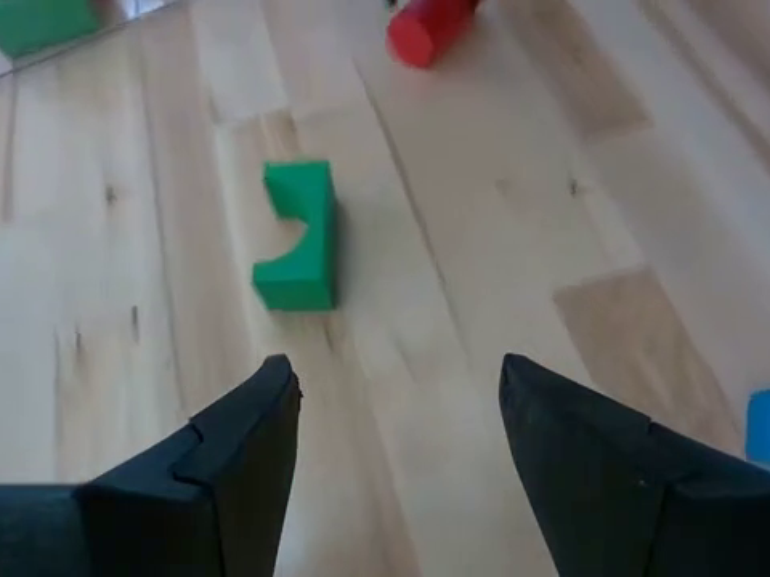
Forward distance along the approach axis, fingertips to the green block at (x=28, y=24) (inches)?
Roughly 9.6 in

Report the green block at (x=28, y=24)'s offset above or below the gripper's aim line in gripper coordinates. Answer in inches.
4.0 in up

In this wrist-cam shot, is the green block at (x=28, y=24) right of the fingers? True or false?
False

